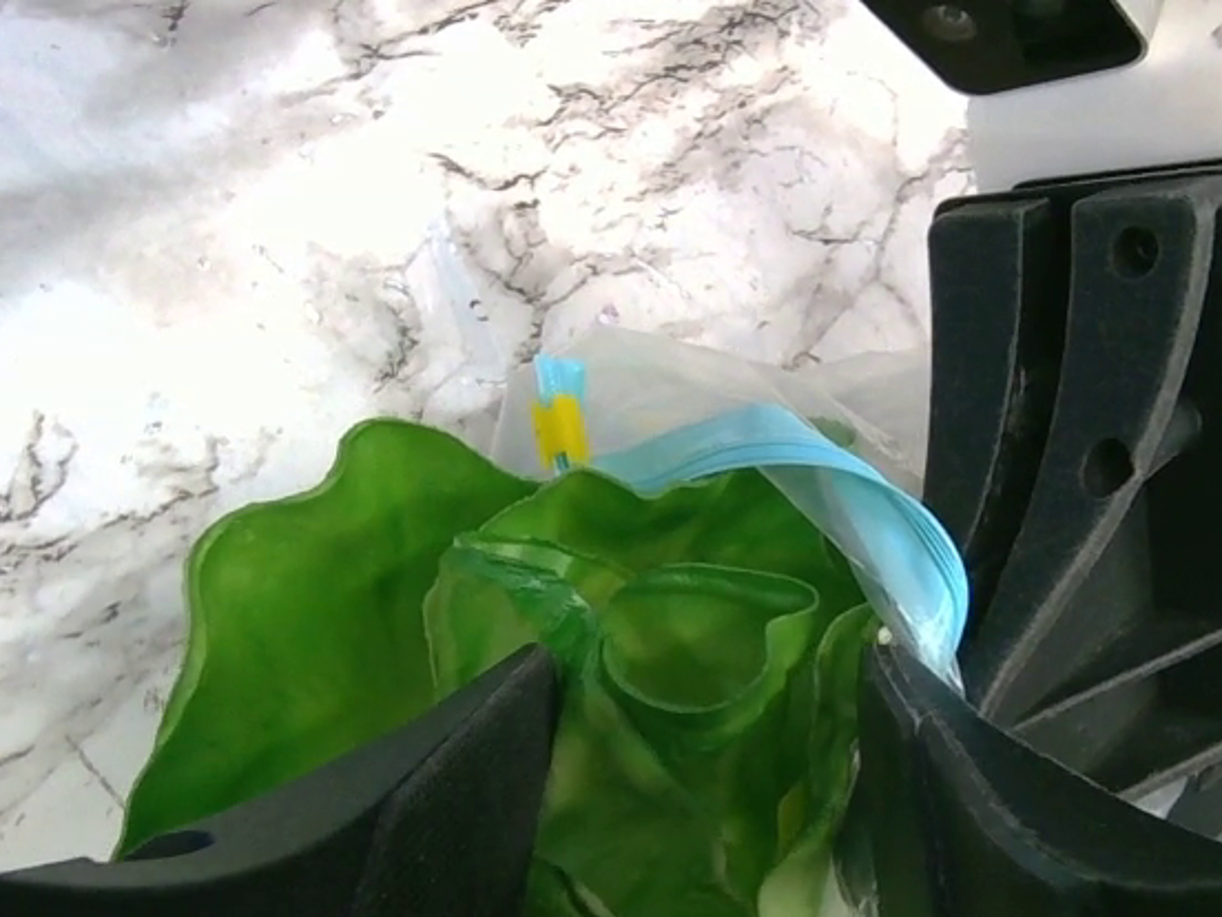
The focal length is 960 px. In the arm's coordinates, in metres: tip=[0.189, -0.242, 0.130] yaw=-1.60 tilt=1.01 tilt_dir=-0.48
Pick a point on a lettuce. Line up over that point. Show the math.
Lettuce: pixel (689, 665)
Going straight down, the gripper lands at: (700, 662)
Offset right in the image ≈ -0.001 m
Offset up in the image ≈ -0.001 m
Image right, in the arm's axes = (cos(yaw), sin(yaw)) = (cos(-1.60), sin(-1.60)) = (-0.029, -1.000)
Image up, in the arm's axes = (-sin(yaw), cos(yaw)) = (1.000, -0.029)
Move = offset right × image right + offset up × image up = -0.001 × (-0.029, -1.000) + (-0.001) × (1.000, -0.029) = (-0.001, 0.001) m
Goal = tip + move = (0.189, -0.242) + (-0.001, 0.001) = (0.188, -0.241) m
Distance to move = √((-0.001)² + 0.001²) = 0.001 m
Already lined up (within 0.02 m)? 0.001 < 0.02, so yes
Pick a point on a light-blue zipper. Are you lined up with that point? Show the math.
Light-blue zipper: pixel (802, 477)
Going straight down, the gripper lands at: (700, 662)
Offset right in the image ≈ 0.010 m
Offset up in the image ≈ 0.028 m
Image right, in the arm's axes = (cos(yaw), sin(yaw)) = (cos(-1.60), sin(-1.60)) = (-0.029, -1.000)
Image up, in the arm's axes = (-sin(yaw), cos(yaw)) = (1.000, -0.029)
Move = offset right × image right + offset up × image up = 0.010 × (-0.029, -1.000) + 0.028 × (1.000, -0.029) = (0.028, -0.011) m
Goal = tip + move = (0.189, -0.242) + (0.028, -0.011) = (0.217, -0.253) m
Distance to move = √(0.028² + (-0.011)²) = 0.030 m
Lined up (within 0.02 m)? 0.030 ≥ 0.02, so no
